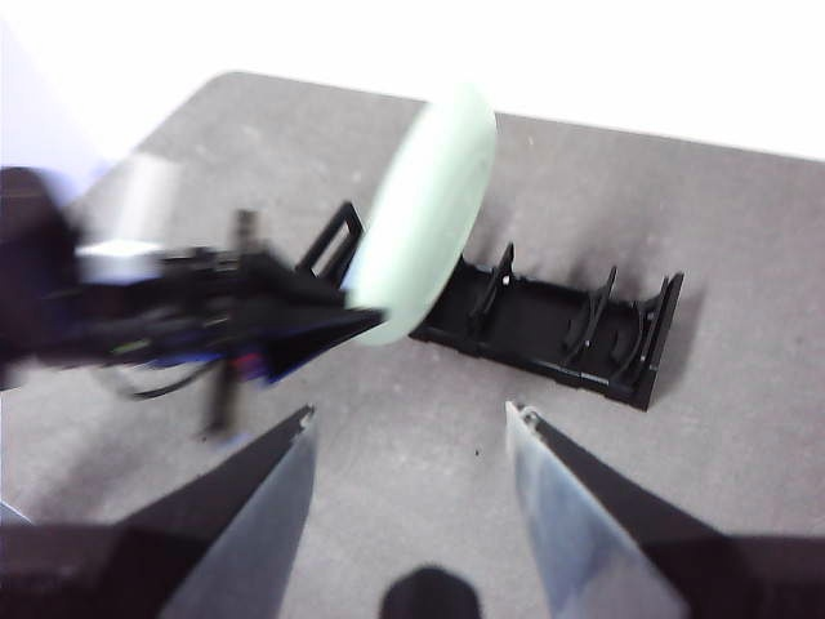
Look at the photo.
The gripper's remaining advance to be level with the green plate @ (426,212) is 0.280 m.
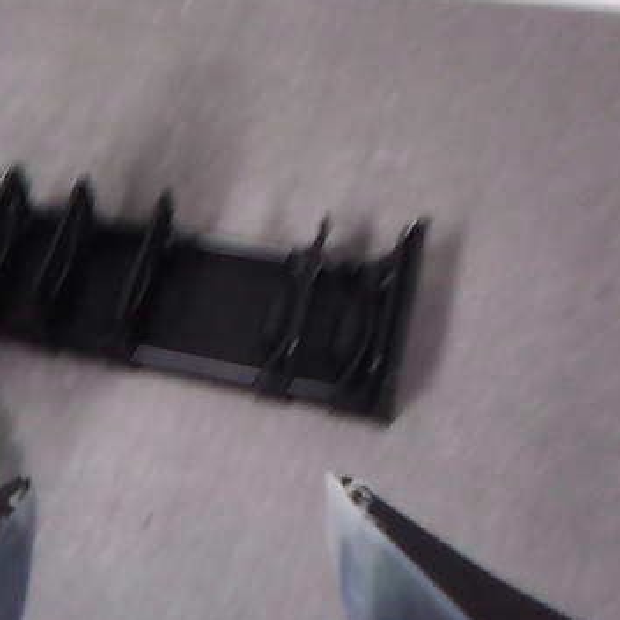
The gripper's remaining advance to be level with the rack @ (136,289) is 0.429 m.
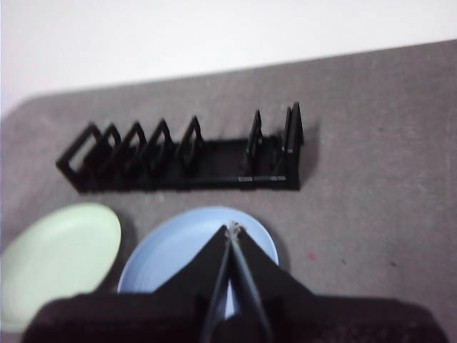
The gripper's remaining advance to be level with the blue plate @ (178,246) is 0.273 m.
